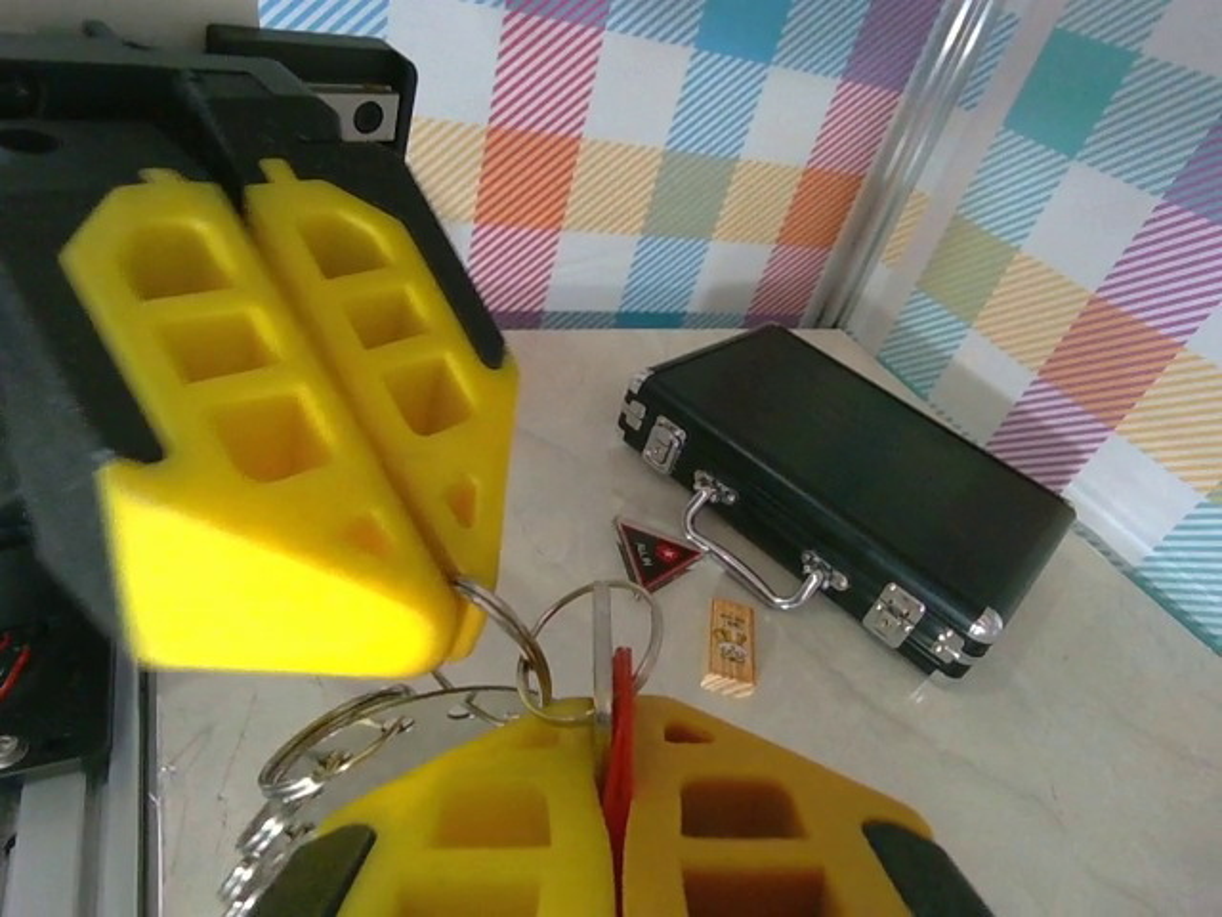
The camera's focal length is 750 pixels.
Held at the same distance in front of a wrist camera, which would block more of the view, the tan rectangular tag at pixel (730, 644) or the shut black case at pixel (862, 478)?
Answer: the shut black case
Would recording the width of the tan rectangular tag at pixel (730, 644) in place of the width of the shut black case at pixel (862, 478) underestimate or overestimate the true width of the shut black case at pixel (862, 478)?
Answer: underestimate
Suppose the planner mirrors the frame horizontally. Which side, right or left, holds the shut black case at pixel (862, 478)?
Answer: left
Is the horizontal gap from the shut black case at pixel (862, 478) to the right edge bigger than half the image width?
Answer: no
